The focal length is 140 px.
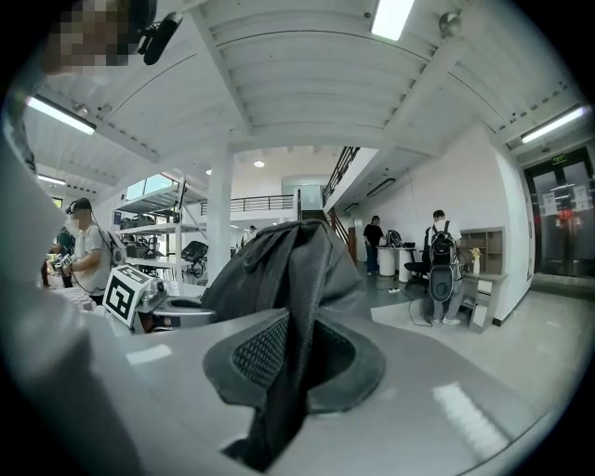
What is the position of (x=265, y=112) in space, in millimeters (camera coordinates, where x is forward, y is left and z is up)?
(1429, 418, 1602)

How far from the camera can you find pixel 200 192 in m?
1.508

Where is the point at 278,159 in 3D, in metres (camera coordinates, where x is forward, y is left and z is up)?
(6.935, 1.049, 4.197)

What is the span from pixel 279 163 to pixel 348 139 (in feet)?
20.098

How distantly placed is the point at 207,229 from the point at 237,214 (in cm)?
603.5

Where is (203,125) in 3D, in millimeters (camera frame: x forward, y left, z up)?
(1433, 1332, 1569)

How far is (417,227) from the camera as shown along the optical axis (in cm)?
253.3

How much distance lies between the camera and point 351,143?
176.6 centimetres

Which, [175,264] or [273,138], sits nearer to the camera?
[175,264]

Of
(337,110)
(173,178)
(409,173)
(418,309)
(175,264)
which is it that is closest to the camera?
(175,264)

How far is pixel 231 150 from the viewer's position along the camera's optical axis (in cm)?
177.4

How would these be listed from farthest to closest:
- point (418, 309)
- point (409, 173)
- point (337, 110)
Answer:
point (409, 173) → point (418, 309) → point (337, 110)

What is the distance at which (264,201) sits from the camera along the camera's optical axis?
23.833 feet

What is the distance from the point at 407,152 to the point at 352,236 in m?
2.285

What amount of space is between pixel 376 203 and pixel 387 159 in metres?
2.083

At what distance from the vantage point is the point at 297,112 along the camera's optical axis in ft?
4.757

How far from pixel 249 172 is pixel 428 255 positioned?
806.1 cm

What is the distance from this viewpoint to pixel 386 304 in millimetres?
1727

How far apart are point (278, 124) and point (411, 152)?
2.508 meters

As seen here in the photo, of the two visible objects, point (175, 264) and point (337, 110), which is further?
point (337, 110)

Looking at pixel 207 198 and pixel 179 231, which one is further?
pixel 207 198

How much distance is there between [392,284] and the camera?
252.4 centimetres

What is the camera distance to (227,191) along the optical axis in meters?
1.731
